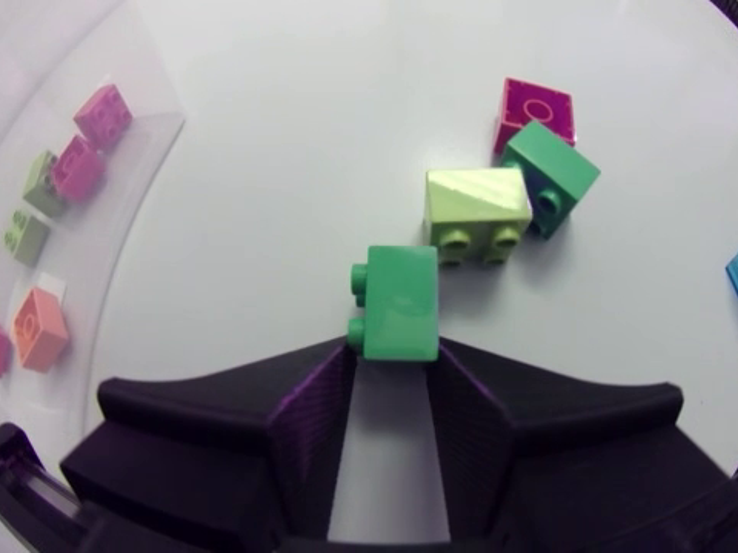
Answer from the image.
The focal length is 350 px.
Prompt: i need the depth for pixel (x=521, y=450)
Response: The camera's distance to pixel (x=521, y=450) comes out to 4 centimetres.

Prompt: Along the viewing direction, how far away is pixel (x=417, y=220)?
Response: The depth of pixel (x=417, y=220) is 13 centimetres.

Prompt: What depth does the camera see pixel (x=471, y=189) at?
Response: Pixel (x=471, y=189) lies at roughly 10 centimetres from the camera.

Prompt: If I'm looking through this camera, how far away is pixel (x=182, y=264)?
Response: Looking through the camera, pixel (x=182, y=264) is about 14 centimetres away.

